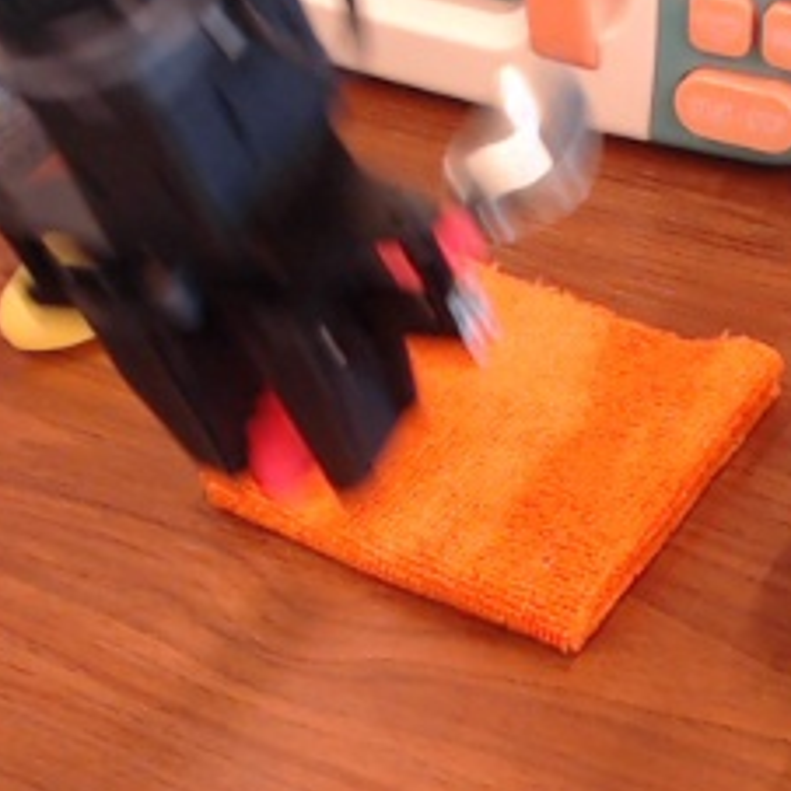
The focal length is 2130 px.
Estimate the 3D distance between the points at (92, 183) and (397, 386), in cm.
7.5
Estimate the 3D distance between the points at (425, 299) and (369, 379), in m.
0.03
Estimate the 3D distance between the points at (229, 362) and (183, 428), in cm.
1.6
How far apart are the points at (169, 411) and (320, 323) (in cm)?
5.2
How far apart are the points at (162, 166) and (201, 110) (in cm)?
1.2
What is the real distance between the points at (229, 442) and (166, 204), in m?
0.07
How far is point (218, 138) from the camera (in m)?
0.37
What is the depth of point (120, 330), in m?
0.40
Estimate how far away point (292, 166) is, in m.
0.39
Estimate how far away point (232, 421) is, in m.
0.43
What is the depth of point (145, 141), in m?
0.36
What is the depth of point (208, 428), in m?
0.42
